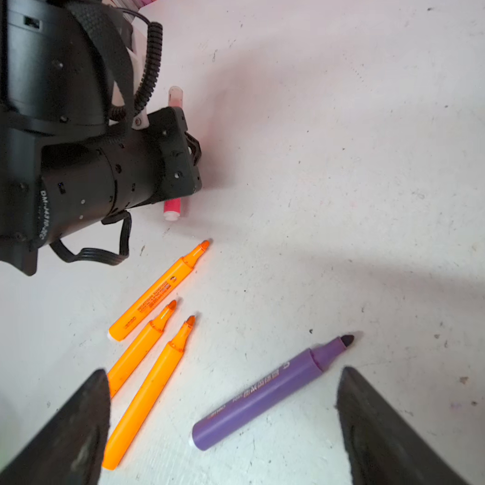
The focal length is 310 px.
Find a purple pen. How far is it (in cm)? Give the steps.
Location: (273, 388)
Endpoints: (192, 441), (357, 333)
Span in the image = √((357 − 192)² + (441 − 333)²) = 197 px
Real span ≈ 12.1 cm
Depth = focal length × real span / span in the image = 310 × 12.1 / 197 = 19.0 cm
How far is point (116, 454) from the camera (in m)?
0.230
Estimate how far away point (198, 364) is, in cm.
23.6
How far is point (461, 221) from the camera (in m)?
0.183
